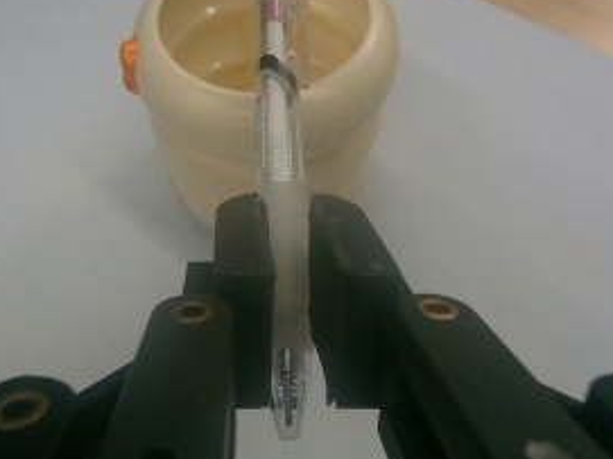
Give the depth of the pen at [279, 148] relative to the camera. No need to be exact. Somewhere near 0.11 m.
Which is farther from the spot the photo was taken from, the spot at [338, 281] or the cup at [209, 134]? That's the cup at [209, 134].
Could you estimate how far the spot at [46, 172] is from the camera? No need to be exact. Around 0.25 m.
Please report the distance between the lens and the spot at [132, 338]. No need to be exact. Depth: 0.22 m.
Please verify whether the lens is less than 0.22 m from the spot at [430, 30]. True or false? false
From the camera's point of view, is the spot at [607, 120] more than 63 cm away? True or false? false
